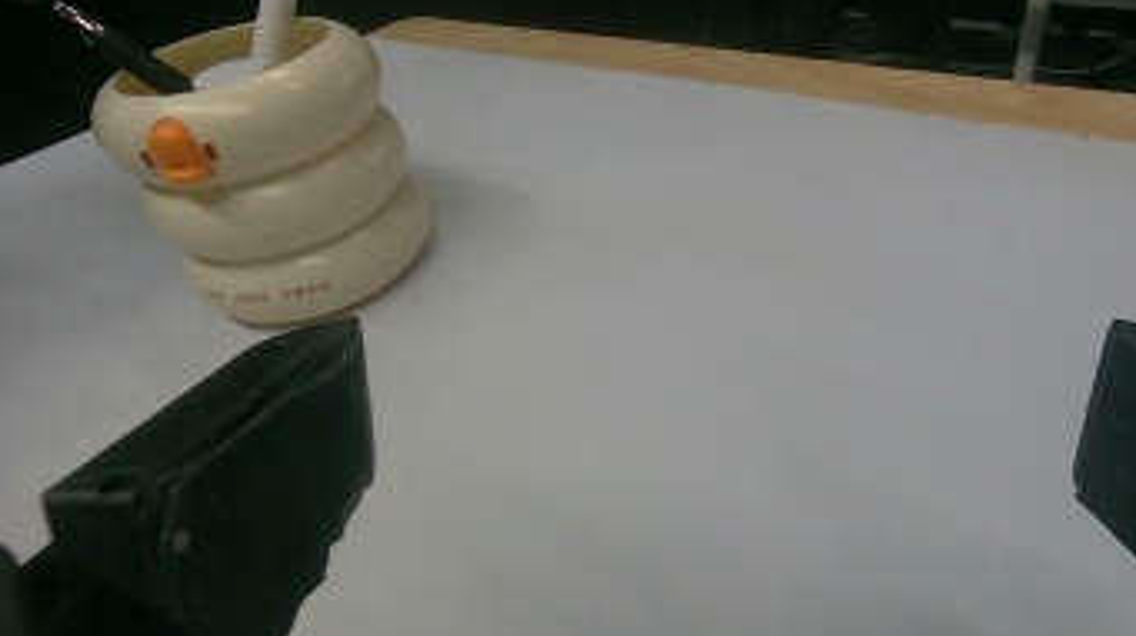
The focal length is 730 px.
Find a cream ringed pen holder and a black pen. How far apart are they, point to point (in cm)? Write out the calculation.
Cream ringed pen holder: pixel (264, 154), depth ≈ 24.8 cm
Black pen: pixel (138, 61), depth ≈ 26.0 cm
Difference across the image ≈ 6.4 cm
Depth difference = 26.0 − 24.8 = 1.2 cm
Total distance = √(difference across the image² + depth difference²) = √(6.4² + 1.2²) = 6.5 cm
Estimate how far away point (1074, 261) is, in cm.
26.9
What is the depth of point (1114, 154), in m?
0.32
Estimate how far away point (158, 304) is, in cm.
32.6
